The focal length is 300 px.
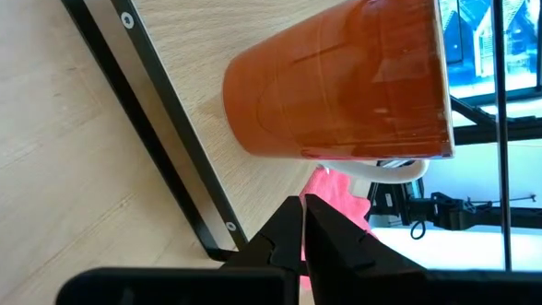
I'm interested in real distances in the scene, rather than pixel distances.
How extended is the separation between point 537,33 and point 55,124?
3629 millimetres

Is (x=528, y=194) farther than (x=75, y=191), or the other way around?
(x=528, y=194)

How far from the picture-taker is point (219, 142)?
18.4 centimetres

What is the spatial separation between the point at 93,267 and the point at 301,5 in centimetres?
28.7

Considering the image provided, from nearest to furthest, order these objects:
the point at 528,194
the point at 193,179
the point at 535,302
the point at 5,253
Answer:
the point at 535,302 → the point at 5,253 → the point at 193,179 → the point at 528,194

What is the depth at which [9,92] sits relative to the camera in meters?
0.13

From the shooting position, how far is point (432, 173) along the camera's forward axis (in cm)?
330.9

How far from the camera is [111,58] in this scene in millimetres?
173

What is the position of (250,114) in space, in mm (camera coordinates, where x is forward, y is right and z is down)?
(184, -13, -23)

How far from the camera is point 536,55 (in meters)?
2.67

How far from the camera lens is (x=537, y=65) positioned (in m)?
2.69

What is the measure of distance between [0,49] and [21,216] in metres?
0.08

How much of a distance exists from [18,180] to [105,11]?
10.4 cm

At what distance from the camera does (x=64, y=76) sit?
0.15 m

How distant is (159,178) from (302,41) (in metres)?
0.13

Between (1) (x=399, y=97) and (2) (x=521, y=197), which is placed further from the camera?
(2) (x=521, y=197)

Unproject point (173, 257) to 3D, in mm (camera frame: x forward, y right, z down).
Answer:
(205, -68, 73)

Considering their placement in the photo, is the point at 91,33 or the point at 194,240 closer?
the point at 91,33

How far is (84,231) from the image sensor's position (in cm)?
15.7

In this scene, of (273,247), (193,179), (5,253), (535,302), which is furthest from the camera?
(193,179)

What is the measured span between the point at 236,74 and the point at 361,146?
3.50 inches

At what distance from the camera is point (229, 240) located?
253 millimetres

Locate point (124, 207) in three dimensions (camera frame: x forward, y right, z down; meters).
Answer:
(0.177, -0.088, 0.033)
